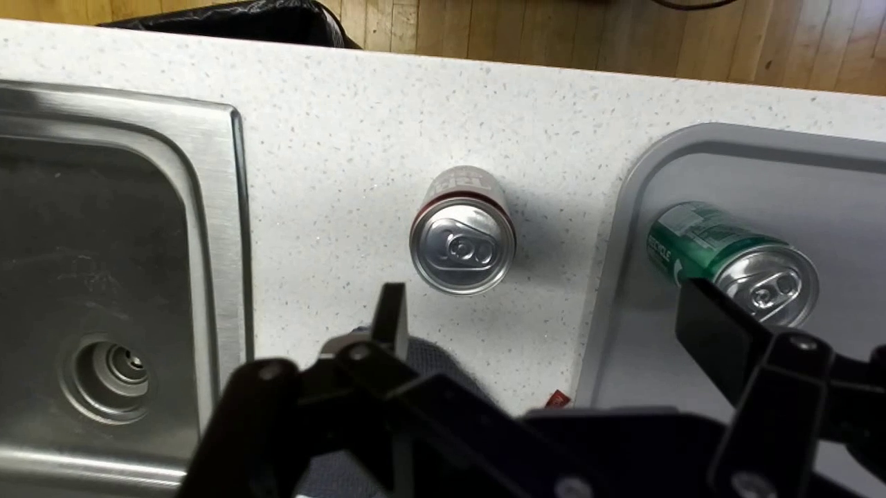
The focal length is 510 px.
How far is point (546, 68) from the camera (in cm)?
32.5
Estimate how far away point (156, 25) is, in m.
0.60
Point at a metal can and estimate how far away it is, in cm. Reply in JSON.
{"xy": [462, 237], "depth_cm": 25.7}
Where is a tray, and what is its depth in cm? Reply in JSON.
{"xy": [798, 182], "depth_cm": 33.7}
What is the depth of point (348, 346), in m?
0.12
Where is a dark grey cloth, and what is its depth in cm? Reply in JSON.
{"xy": [327, 478], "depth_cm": 38.3}
